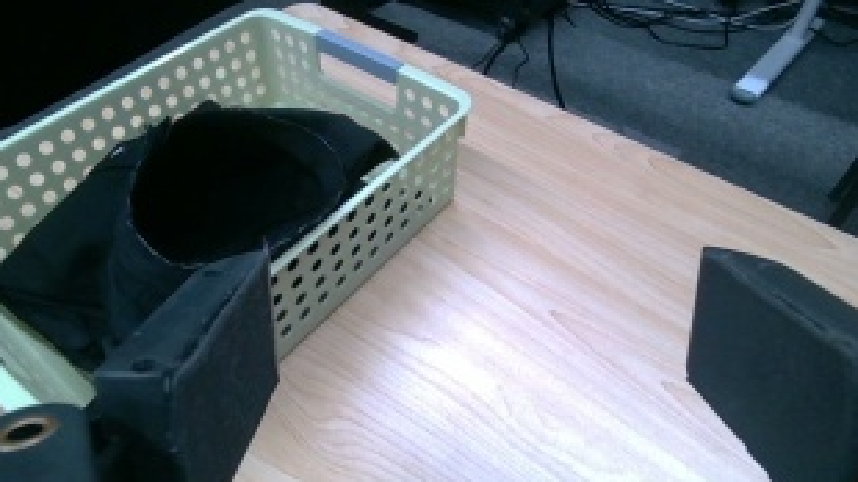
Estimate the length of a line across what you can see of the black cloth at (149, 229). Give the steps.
Actual span ≈ 23.5 cm
Edges: (15, 313), (335, 114)
Apparent span = √((335 − 15)² + (313 − 114)²) = 377 px
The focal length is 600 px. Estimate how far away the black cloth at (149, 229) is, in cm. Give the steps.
Distance = focal length × actual span / apparent span = 600 × 23.5 / 377 = 37.4 cm
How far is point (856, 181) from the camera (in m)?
0.928
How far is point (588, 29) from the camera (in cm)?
184.0
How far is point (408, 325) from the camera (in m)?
0.370
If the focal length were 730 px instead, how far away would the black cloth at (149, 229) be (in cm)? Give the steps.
Distance = focal length × actual span / apparent span = 730 × 23.5 / 377 = 45.5 cm
